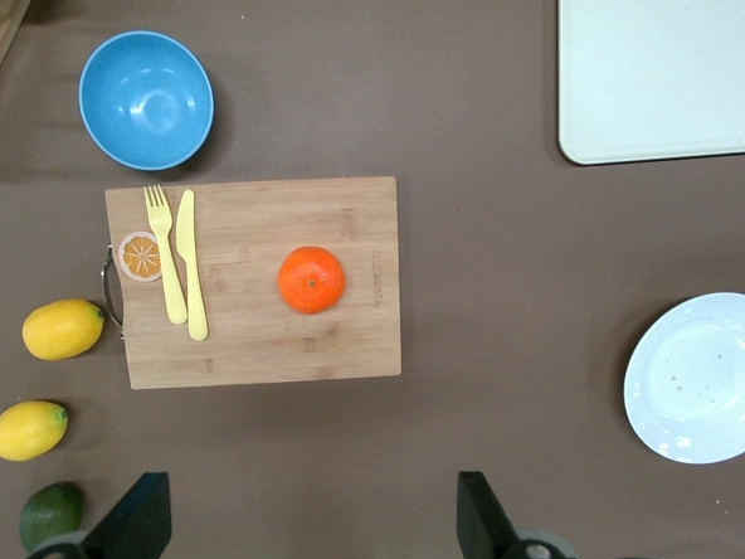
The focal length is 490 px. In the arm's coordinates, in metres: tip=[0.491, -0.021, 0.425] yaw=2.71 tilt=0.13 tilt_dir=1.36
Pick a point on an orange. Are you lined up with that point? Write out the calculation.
Orange: pixel (311, 277)
Where the gripper would land: (326, 283)
Gap right in the picture ≈ -0.015 m
Gap up in the picture ≈ 0.007 m
Picture right, in the arm's axes = (cos(yaw), sin(yaw)) = (cos(2.71), sin(2.71)) = (-0.908, 0.418)
Picture up, in the arm's axes = (-sin(yaw), cos(yaw)) = (-0.418, -0.908)
Move = gap right × picture right + gap up × picture up = -0.015 × (-0.908, 0.418) + 0.007 × (-0.418, -0.908) = (0.011, -0.013) m
Target = tip + move = (0.491, -0.021) + (0.011, -0.013) = (0.502, -0.034) m
Distance to move = √(0.011² + (-0.013)²) = 0.017 m
Lined up (within 0.02 m)? 0.017 < 0.02, so yes
